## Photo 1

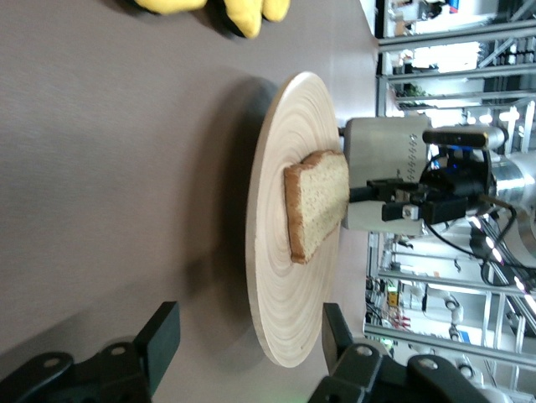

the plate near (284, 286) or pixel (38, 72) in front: pixel (38, 72)
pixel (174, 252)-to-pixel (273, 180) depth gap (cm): 11
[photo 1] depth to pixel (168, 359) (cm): 14
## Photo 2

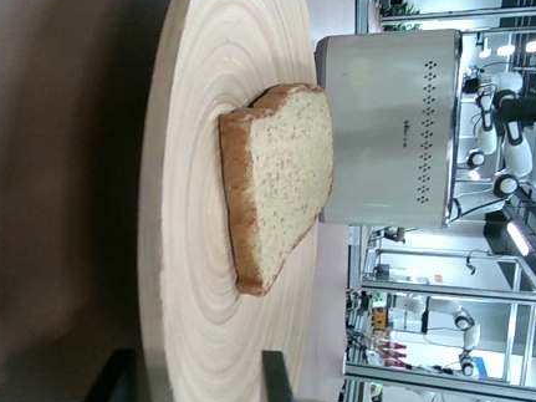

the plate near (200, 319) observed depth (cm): 24
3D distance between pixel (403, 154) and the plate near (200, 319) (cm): 42
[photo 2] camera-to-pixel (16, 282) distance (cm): 14
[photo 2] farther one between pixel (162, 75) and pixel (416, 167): pixel (416, 167)
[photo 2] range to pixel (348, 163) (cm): 62
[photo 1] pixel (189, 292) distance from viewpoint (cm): 23
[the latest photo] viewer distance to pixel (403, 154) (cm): 60
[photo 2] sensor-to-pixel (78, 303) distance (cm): 17
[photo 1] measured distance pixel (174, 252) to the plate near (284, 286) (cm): 18
